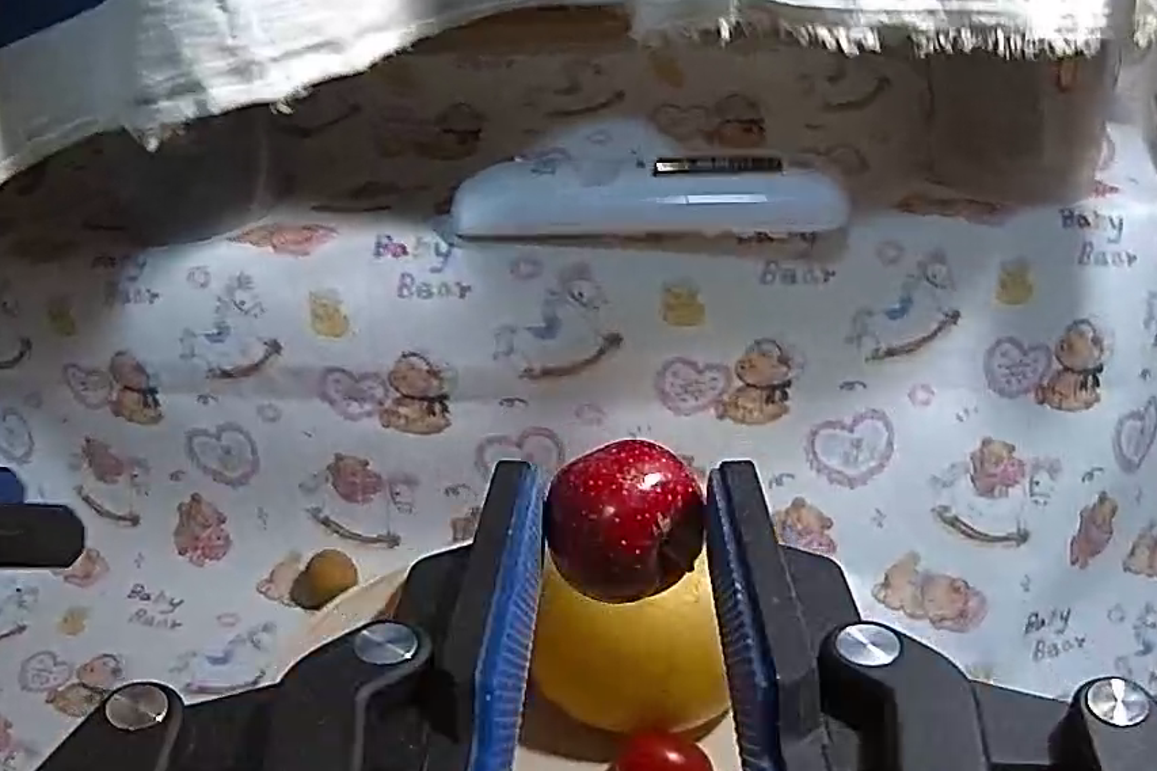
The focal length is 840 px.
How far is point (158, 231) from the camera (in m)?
0.306
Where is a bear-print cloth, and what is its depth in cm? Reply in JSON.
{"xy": [966, 441], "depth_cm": 30.9}
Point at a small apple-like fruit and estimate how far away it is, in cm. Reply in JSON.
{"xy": [624, 534], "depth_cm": 11.7}
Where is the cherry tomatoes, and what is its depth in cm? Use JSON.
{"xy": [665, 768], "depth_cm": 21.0}
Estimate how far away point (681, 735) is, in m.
0.241
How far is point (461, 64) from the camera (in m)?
0.403
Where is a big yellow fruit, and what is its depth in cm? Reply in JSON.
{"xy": [624, 667], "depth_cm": 21.9}
